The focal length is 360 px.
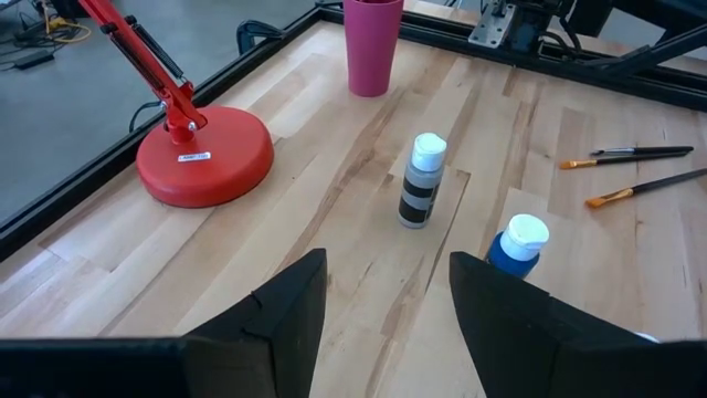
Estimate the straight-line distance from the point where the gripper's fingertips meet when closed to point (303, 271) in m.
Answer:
0.031

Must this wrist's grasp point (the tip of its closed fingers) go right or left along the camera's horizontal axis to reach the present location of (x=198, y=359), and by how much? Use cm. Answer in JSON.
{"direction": "left", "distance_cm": 2.7}

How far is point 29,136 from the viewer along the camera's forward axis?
1.687 m

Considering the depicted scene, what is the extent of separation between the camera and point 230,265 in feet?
1.081

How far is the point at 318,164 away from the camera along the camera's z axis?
16.52 inches

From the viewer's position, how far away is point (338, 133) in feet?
1.500

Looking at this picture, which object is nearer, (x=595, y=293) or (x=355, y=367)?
(x=355, y=367)

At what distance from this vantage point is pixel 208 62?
2163 mm

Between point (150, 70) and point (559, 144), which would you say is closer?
point (150, 70)

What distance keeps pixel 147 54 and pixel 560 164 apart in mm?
463

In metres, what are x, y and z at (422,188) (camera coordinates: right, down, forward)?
(0.058, -0.012, 0.318)

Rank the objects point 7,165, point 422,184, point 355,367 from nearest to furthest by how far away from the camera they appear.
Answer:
point 355,367
point 422,184
point 7,165

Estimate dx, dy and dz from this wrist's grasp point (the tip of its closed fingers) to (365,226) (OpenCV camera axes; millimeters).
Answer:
(-2, 5, 254)

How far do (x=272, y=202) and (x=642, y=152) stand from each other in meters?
0.454

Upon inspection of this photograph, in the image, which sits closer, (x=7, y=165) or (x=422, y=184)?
(x=422, y=184)

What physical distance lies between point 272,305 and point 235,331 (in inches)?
0.42

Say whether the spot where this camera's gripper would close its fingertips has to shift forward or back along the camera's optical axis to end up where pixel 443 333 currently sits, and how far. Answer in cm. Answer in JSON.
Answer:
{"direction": "forward", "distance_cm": 18.5}

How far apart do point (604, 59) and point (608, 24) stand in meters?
0.350

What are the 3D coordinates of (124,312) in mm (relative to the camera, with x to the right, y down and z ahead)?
(-195, 92, 298)

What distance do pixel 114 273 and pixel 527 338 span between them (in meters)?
0.360

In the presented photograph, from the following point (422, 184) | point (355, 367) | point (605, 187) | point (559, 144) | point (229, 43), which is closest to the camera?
point (355, 367)

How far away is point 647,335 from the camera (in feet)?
0.975

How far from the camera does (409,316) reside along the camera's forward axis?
30.3cm

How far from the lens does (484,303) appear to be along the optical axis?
8.3 cm

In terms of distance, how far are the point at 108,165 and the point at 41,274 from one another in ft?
0.429

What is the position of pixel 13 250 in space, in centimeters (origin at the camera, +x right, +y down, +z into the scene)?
(-32.1, 4.5, 33.1)

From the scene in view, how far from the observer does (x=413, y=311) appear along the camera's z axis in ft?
1.006
